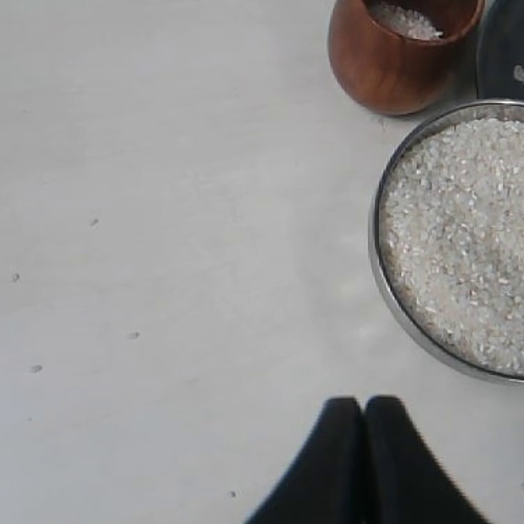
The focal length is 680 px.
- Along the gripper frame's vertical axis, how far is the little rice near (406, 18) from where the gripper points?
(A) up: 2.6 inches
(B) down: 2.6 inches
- A
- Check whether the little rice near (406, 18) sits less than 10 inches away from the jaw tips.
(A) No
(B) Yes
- A
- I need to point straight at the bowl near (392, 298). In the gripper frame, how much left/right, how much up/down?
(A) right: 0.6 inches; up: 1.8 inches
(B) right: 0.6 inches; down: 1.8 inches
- B
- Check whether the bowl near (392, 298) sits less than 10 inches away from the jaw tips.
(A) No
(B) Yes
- B
